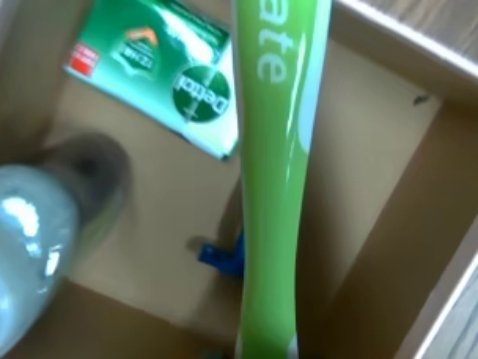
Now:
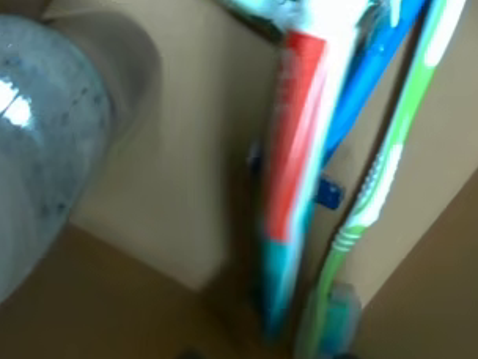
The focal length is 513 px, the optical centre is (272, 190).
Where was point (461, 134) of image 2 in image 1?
[367, 180]
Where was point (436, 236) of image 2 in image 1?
[362, 262]
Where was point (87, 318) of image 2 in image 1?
[91, 352]
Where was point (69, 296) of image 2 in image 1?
[78, 337]
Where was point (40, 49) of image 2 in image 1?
[31, 181]
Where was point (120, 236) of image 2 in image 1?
[118, 291]
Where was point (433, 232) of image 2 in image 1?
[360, 259]
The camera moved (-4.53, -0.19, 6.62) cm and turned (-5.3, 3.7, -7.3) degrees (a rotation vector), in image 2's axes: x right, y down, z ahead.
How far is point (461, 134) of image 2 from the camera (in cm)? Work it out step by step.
Match in image 1: (367, 180)
Lens distortion: small
With the camera's turn undone = (367, 180) rotated by (5.3, -3.7, 7.3) degrees = (337, 143)
Disparity in x = 337 - 461 = -124 px
Pixels from centre = 337 - 272 = 65 px
Depth = (focal length · move right - pixels from centre · move ahead) / disparity = (513 · (-4.53) - 65 · 6.62) / (-124) = (-2323.89 - 430.3) / (-124) = -2754.19 / (-124) = 22.2 cm
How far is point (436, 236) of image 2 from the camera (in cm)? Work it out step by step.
Match in image 1: (362, 262)
Lens distortion: small
With the camera's turn undone = (362, 262) rotated by (5.3, -3.7, 7.3) degrees = (321, 222)
Disparity in x = 321 - 436 = -115 px
Pixels from centre = 321 - 272 = 49 px
Depth = (focal length · move right - pixels from centre · move ahead) / disparity = (513 · (-4.53) - 49 · 6.62) / (-115) = (-2323.89 - 324.38) / (-115) = -2648.27 / (-115) = 23.0 cm
